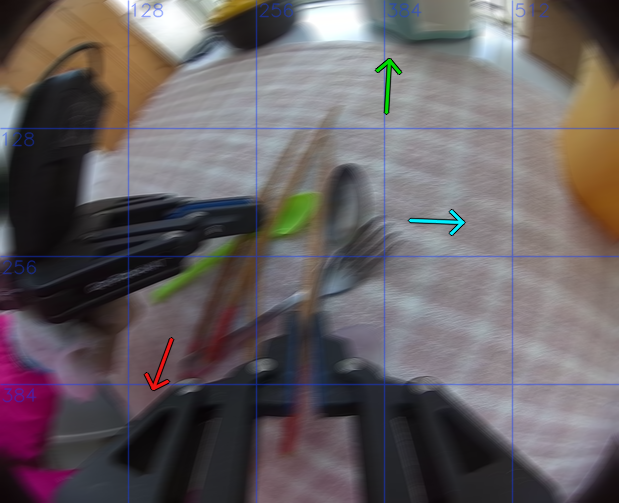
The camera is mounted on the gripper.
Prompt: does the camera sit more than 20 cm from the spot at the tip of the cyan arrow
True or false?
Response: false

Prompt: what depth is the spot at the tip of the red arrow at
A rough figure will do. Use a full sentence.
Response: The scene depth at the spot at the tip of the red arrow is 18 cm.

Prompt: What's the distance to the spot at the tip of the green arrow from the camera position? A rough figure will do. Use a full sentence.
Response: Looking through the camera, the spot at the tip of the green arrow is about 17 cm away.

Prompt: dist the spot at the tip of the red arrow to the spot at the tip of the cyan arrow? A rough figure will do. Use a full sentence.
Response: The estimated distance from the spot at the tip of the cyan arrow to the spot at the tip of the red arrow is 30 cm.

